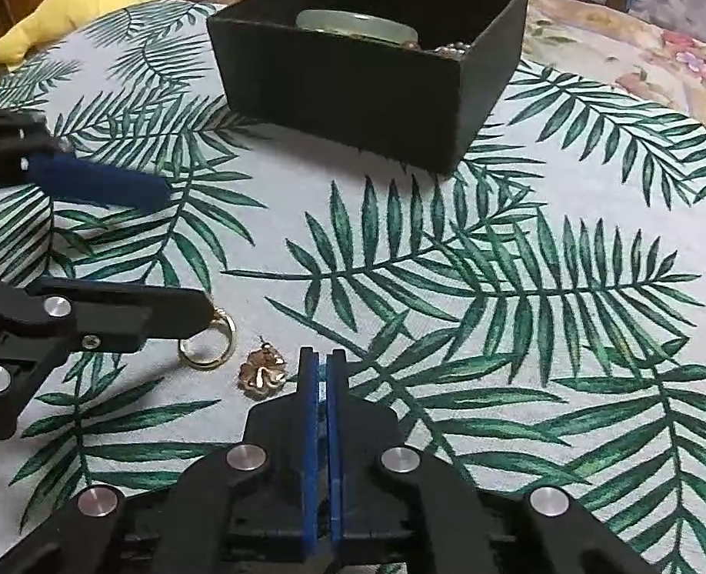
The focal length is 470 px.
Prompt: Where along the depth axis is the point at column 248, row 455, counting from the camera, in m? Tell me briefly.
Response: The camera sees the point at column 248, row 455 at a depth of 0.079 m.

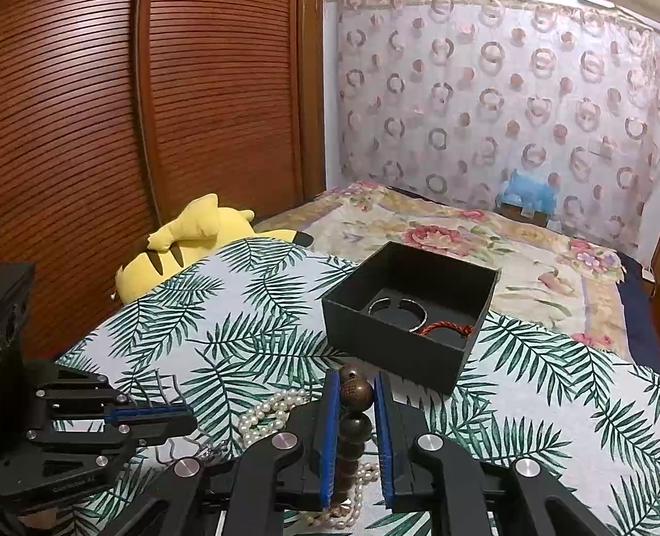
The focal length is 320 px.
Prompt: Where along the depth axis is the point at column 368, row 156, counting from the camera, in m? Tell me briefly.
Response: The camera sees the point at column 368, row 156 at a depth of 2.261 m.

